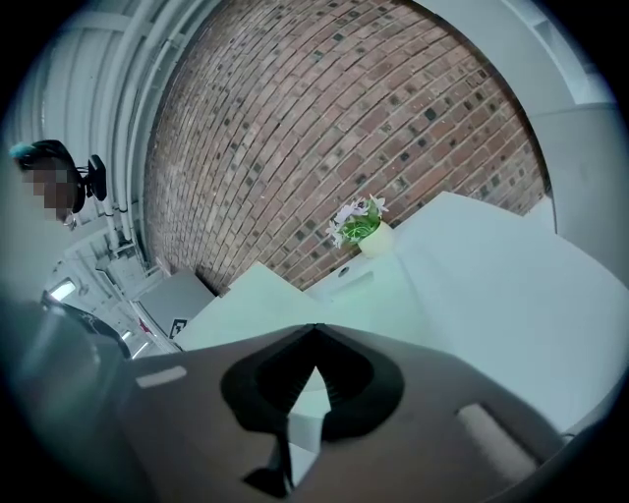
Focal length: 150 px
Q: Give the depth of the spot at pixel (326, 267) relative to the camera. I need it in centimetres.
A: 72
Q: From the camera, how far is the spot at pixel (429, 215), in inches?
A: 15
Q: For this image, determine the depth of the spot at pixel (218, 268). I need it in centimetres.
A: 100
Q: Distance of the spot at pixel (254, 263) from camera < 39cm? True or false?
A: false
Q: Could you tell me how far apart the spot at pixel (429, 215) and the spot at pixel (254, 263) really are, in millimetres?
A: 878
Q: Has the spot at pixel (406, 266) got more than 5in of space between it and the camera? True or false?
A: true
